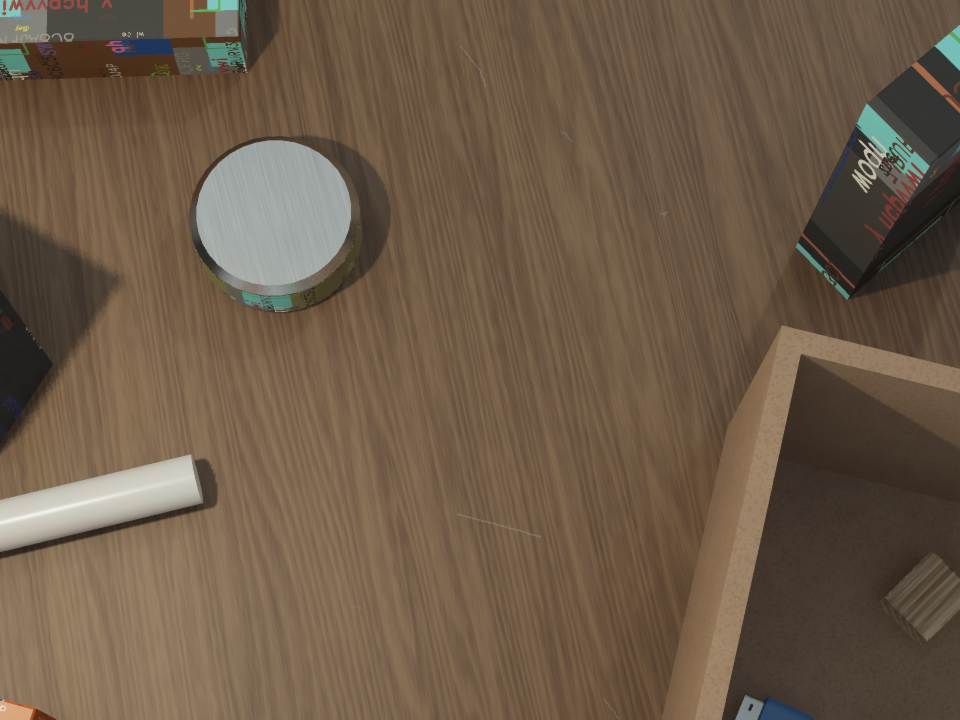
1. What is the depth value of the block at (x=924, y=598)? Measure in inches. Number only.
36.7
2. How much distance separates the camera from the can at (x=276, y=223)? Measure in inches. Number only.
38.1
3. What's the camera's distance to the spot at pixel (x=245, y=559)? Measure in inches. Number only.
37.6
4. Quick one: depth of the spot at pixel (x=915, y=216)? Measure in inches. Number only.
36.4
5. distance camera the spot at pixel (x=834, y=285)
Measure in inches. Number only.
39.2
